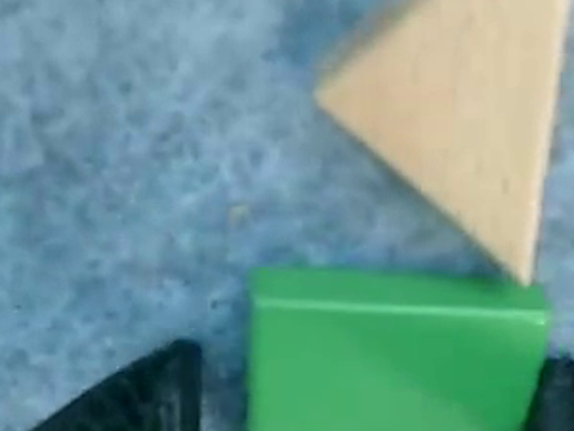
farther target (the plain wooden triangle seen at x=477, y=82, the green square seen at x=391, y=393)	green square
lens-to-surface at x=138, y=94 distance (mm)	91
range the green square seen at x=391, y=393 to the surface at x=220, y=155 (mm)	36
viewer distance to the surface at x=424, y=363 (mm)	102
viewer distance to the surface at x=235, y=248 (mm)	100
